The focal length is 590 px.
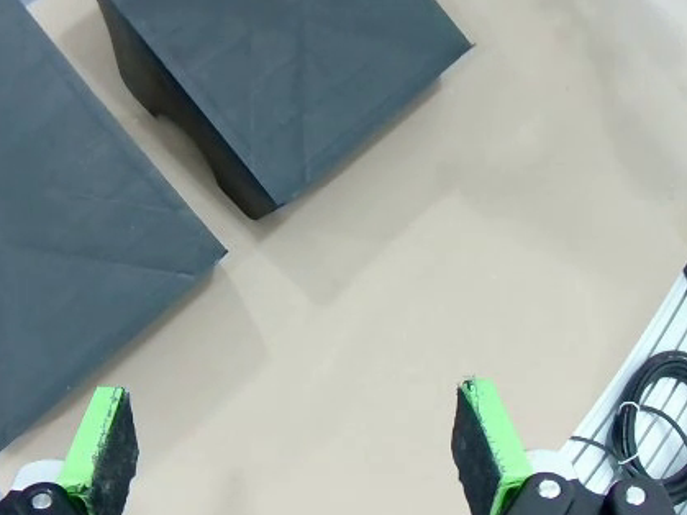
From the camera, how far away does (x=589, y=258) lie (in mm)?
495

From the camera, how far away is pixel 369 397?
42.9 cm

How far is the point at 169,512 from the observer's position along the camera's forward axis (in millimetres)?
380

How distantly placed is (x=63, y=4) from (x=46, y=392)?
1.148 ft

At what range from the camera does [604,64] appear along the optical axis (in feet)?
1.835

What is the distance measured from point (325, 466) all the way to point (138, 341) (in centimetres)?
16.2

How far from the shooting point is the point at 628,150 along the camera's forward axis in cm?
53.6

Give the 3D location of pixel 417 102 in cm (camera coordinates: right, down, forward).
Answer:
(6.6, -13.3, 50.0)

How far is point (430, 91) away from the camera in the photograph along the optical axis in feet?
1.659

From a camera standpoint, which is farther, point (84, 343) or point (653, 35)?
point (653, 35)

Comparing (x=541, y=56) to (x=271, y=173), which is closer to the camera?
(x=271, y=173)

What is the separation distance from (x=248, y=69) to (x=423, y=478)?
1.053 feet

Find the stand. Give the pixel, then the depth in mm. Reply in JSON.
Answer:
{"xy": [277, 15], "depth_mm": 400}

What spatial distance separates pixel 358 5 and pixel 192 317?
0.265 m

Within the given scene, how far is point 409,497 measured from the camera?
0.416 m

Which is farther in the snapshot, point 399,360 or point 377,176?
point 377,176

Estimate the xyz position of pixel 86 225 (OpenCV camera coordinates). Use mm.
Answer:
(-158, -19, 342)

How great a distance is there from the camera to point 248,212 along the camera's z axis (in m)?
0.437
